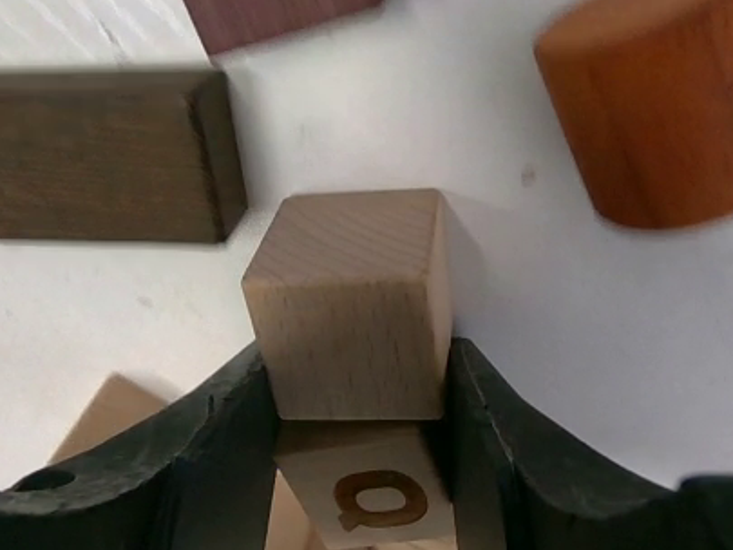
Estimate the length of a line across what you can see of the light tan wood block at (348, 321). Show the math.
Physical size ≈ 4.1 cm
Endpoints: (342, 193), (353, 421)
Size in pixels = √((353 − 342)² + (421 − 193)²) = 228 px
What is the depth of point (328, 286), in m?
0.11
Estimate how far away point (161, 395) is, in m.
0.17
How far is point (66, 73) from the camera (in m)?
0.13
